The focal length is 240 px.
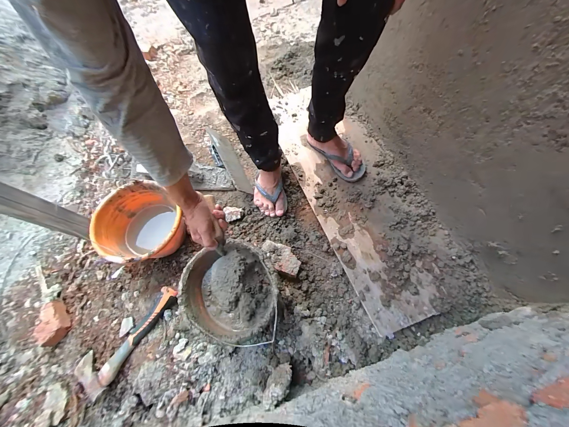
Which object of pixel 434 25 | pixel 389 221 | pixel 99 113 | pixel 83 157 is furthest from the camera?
pixel 83 157

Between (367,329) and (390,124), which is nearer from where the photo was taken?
(367,329)

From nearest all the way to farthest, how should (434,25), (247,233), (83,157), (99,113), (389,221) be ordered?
1. (99,113)
2. (434,25)
3. (389,221)
4. (247,233)
5. (83,157)

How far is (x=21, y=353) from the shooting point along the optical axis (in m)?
0.750

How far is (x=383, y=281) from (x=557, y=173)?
15.61 inches

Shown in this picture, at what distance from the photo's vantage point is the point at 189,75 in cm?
114.3

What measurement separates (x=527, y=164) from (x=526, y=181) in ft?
0.104

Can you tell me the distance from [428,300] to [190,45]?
147.6 centimetres

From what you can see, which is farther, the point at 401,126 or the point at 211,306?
the point at 401,126

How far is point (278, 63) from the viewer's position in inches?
41.62

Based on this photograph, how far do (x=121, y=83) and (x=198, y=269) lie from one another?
460mm

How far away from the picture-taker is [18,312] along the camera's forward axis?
0.808 m

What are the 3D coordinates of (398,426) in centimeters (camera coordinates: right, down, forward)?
(14.2, 26.6, 30.1)

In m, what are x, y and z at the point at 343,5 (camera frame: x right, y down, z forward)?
(0.102, -0.361, 0.417)

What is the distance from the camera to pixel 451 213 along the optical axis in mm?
644

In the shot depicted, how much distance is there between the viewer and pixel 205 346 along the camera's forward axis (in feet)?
2.145

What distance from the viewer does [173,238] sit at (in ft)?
2.233

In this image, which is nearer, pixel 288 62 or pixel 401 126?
pixel 401 126

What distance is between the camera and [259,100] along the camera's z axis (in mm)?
559

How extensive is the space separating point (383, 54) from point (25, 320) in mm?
1403

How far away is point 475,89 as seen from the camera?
479 millimetres

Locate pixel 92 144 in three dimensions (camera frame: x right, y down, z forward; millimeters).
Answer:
(-818, -293, 1026)

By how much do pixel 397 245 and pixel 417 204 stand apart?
0.496ft
